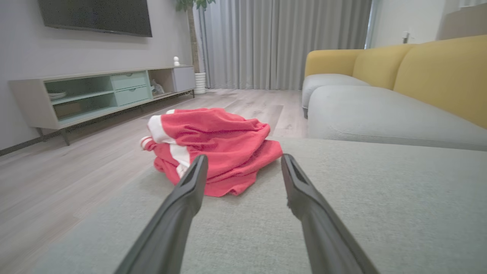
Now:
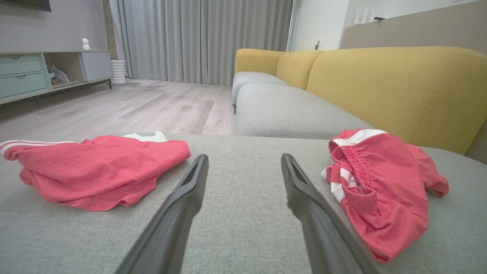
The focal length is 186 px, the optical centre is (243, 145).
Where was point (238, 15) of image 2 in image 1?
[310, 18]
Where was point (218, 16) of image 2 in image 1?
[288, 22]
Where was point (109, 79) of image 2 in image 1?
[192, 89]
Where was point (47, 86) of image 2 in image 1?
[149, 96]
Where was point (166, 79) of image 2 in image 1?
[237, 87]
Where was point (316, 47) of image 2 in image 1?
[405, 40]
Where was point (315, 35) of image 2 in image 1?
[403, 26]
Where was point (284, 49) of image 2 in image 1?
[362, 47]
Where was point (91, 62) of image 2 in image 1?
[180, 76]
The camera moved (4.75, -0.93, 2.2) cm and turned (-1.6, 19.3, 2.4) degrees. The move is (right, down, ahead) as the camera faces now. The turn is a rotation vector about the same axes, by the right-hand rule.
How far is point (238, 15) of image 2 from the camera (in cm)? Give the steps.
In image 1: (310, 18)
Lens distortion: small
Corrected for the turn = (310, 18) rotated by (1.6, -19.3, -2.4) degrees = (240, 16)
Parallax in x = 240 − 238 = 2 px, too small to triangulate
Depth by eye ≈ 316.0 cm
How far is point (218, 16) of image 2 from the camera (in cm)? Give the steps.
In image 1: (288, 22)
Lens distortion: small
Corrected for the turn = (288, 22) rotated by (1.6, -19.3, -2.4) degrees = (219, 16)
Parallax in x = 219 − 218 = 1 px, too small to triangulate
Depth by eye ≈ 314.7 cm
